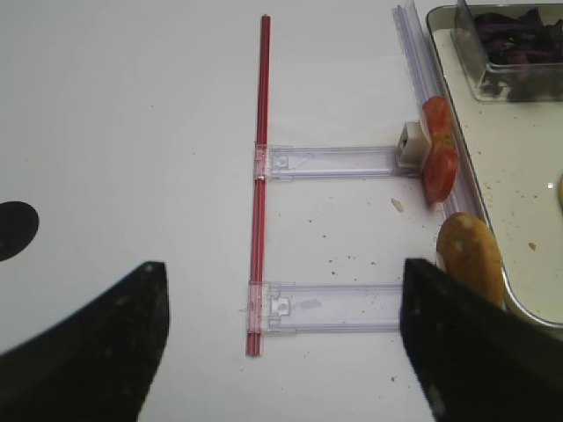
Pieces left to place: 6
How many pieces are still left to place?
6 pieces
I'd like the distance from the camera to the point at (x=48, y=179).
approximately 40.5 centimeters
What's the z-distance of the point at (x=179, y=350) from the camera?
approximately 31.7 centimeters
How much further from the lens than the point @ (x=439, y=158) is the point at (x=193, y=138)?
approximately 7.7 centimeters
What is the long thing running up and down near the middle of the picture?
A thin red strip
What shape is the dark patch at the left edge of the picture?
It has a rounded, oval outline.
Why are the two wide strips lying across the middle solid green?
They aren't green; both of those strips are clear and see-through.
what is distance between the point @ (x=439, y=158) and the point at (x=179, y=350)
approximately 25.0 centimeters
